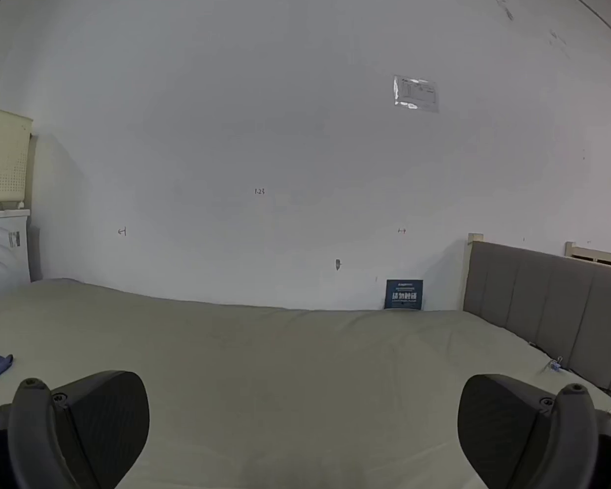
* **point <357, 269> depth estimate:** 116.1 cm
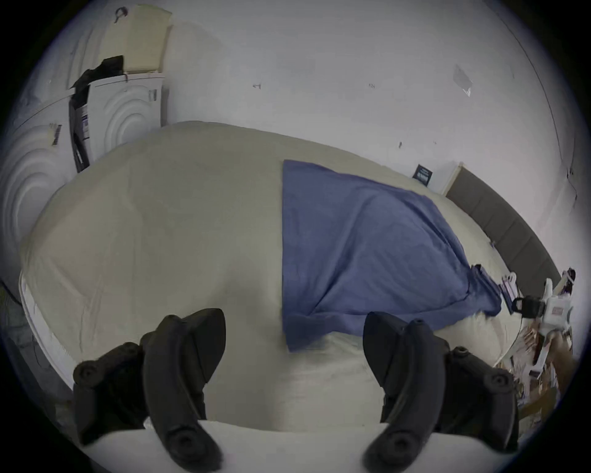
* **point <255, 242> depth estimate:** 23.9 cm
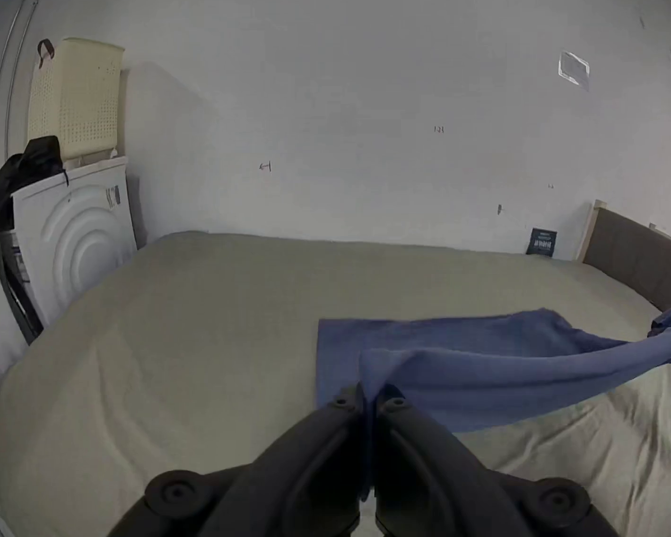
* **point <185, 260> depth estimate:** 78.0 cm
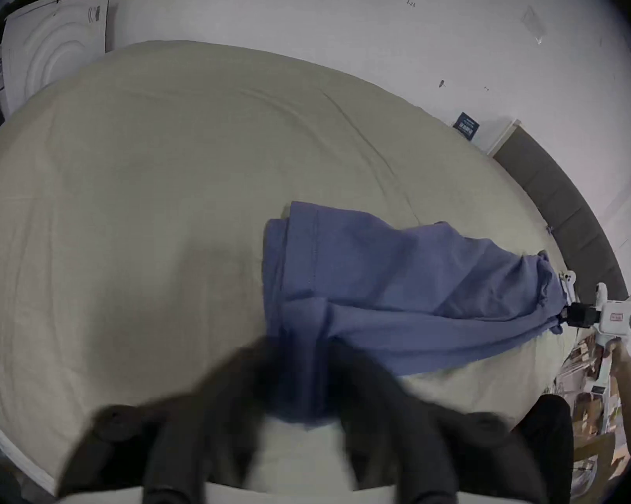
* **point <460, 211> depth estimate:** 30.8 cm
